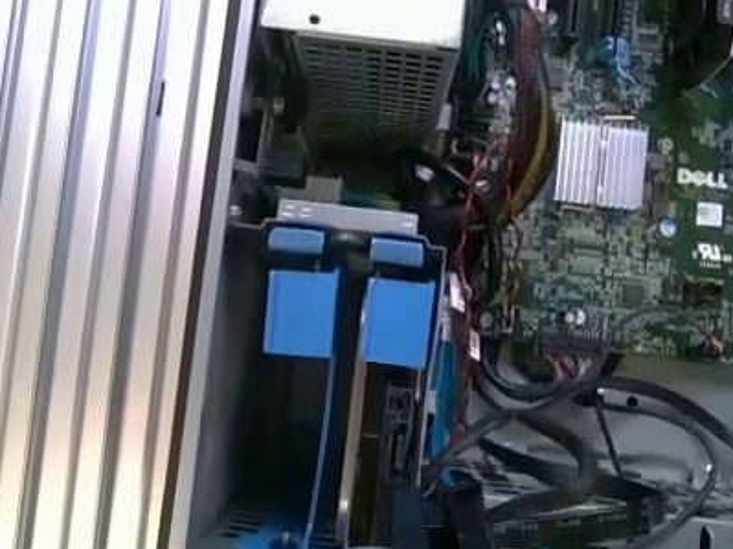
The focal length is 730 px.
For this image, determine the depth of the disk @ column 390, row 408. Approximately 0.229 m.
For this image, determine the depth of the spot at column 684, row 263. Approximately 0.371 m.
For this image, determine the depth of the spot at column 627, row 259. Approximately 0.369 m.
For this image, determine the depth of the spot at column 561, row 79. Approximately 0.373 m.
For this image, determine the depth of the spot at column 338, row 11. Approximately 0.226 m.
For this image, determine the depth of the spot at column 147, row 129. Approximately 0.390 m.
